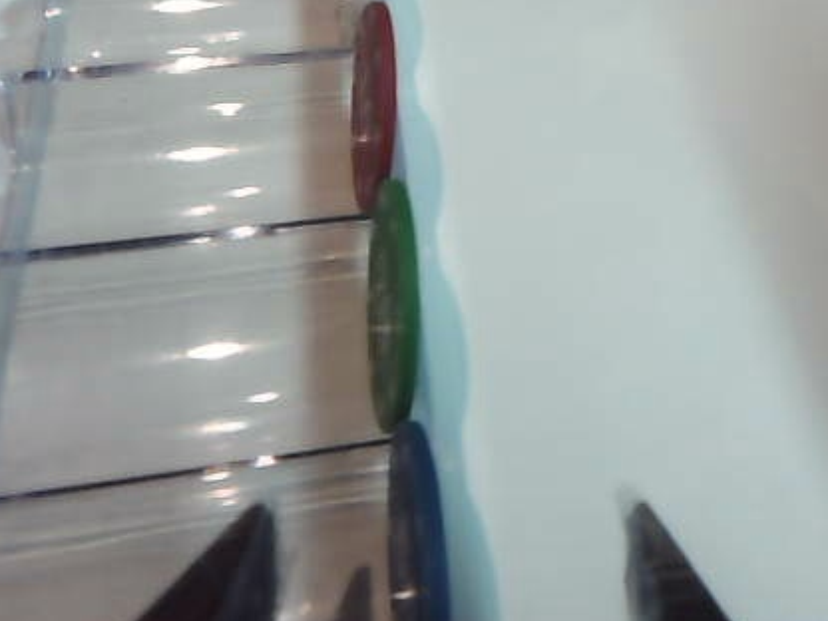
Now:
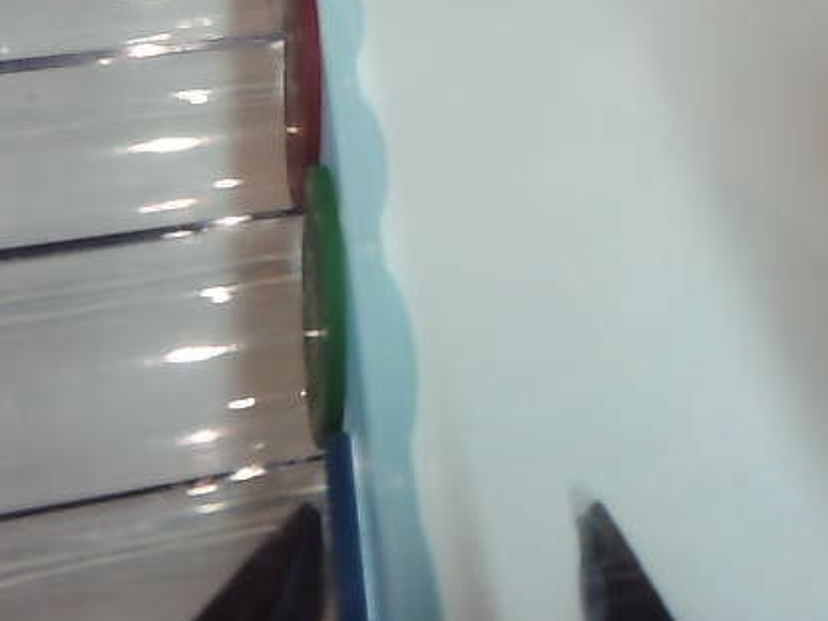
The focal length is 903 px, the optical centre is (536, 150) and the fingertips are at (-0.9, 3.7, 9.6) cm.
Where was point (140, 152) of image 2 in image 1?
[220, 154]
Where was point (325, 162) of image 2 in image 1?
[396, 175]
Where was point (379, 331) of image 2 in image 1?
[438, 327]
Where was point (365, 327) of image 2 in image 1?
[428, 323]
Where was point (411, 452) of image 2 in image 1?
[462, 439]
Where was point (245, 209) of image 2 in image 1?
[316, 212]
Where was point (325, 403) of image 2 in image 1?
[397, 391]
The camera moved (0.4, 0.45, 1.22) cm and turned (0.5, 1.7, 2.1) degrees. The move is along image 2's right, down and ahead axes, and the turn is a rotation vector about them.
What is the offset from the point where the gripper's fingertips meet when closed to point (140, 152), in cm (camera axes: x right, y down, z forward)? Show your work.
Same point in image 1: (220, 154)
Lens distortion: small
With the camera's turn undone = (220, 154) rotated by (-0.5, -1.7, -2.1) degrees = (190, 174)
Shift in x = 190 - 140 = 50 px
Pixels from centre = 190 - 536 = -346 px
Depth = (focal length × move right - pixels from centre × move ahead) / shift = (903 × 0.4 - (-346) × 1.22) / 50 = (361.2 - (-422.12)) / 50 = 783.32 / 50 = 15.7 cm
Right of the camera = (x - centre x) × depth / focal length = (140 - 536) × 15.7 / 903 = -6.9 cm
Down from the camera = (y - centre y) × depth / focal length = (152 - 150) × 15.7 / 903 = 0.0 cm
From the fingertips = (right, down, depth) - fingertips = (-6.9, 0.0, 15.7) - (-0.9, 3.7, 9.6) = (-6.0, -3.7, 6.1) cm
Would the fingertips close on that exact spot? no
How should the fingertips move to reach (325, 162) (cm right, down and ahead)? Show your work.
Same point in image 1: (396, 175)
Lens distortion: small
With the camera's turn undone = (396, 175) rotated by (-0.5, -1.7, -2.1) degrees = (370, 189)
Shift in x = 370 - 325 = 45 px
Pixels from centre = 370 - 536 = -166 px
Depth = (focal length × move right - pixels from centre × move ahead) / shift = (903 × 0.4 - (-166) × 1.22) / 45 = (361.2 - (-202.52)) / 45 = 563.72 / 45 = 12.5 cm
Right of the camera = (x - centre x) × depth / focal length = (325 - 536) × 12.5 / 903 = -2.9 cm
Down from the camera = (y - centre y) × depth / focal length = (162 - 150) × 12.5 / 903 = 0.2 cm
From the fingertips = (right, down, depth) - fingertips = (-2.9, 0.2, 12.5) - (-0.9, 3.7, 9.6) = (-2.0, -3.5, 2.9) cm
Would the fingertips close on that exact spot? no
